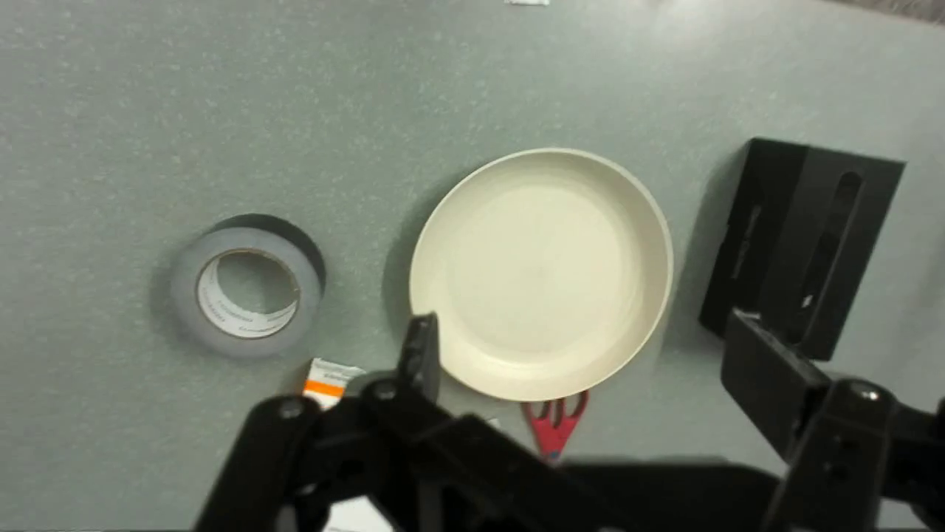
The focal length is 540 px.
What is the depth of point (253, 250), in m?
0.43
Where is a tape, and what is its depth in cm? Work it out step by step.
Location: (244, 333)
Opposite edges: (178, 258), (315, 310)
Apparent size = √((315 - 178)² + (310 - 258)²) = 147 px
Actual size ≈ 11.4 cm
Distance from the camera = focal length × actual size / apparent size = 540 × 11.4 / 147 = 41.9 cm
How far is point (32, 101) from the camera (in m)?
0.43
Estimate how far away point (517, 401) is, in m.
0.54
